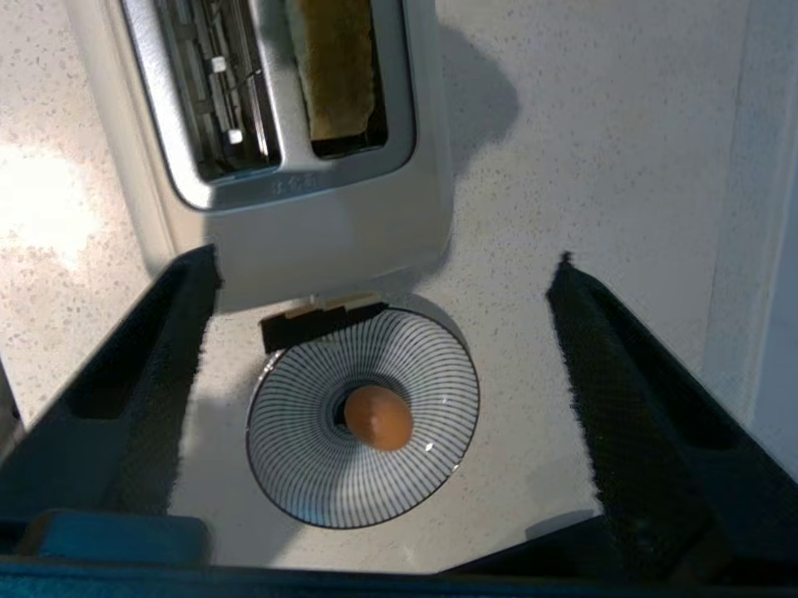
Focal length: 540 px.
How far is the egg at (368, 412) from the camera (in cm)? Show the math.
Physical size ≈ 5.2 cm
Opposite edges: (346, 401), (410, 433)
Apparent size = √((410 - 346)² + (433 - 401)²) = 72 px
Distance = focal length · physical size / apparent size = 540 · 5.2 / 72 = 39.0 cm
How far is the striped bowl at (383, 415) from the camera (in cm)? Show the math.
Physical size ≈ 18.0 cm
Opposite edges: (252, 468), (476, 379)
Apparent size = √((476 - 252)² + (468 - 379)²) = 241 px
Distance = focal length · physical size / apparent size = 540 · 18.0 / 241 = 40.3 cm
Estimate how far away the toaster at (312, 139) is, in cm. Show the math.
Physical size ≈ 11.7 cm
Opposite edges: (114, 158), (445, 127)
Apparent size = √((445 - 114)² + (158 - 127)²) = 332 px
Distance = focal length · physical size / apparent size = 540 · 11.7 / 332 = 19.0 cm
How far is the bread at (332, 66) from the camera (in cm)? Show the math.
Physical size ≈ 2.5 cm
Opposite edges: (298, 70), (371, 62)
Apparent size = √((371 - 298)² + (70 - 62)²) = 73 px
Distance = focal length · physical size / apparent size = 540 · 2.5 / 73 = 18.5 cm
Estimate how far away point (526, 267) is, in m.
0.431
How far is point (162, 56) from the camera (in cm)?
16.9
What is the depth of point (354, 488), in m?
0.425
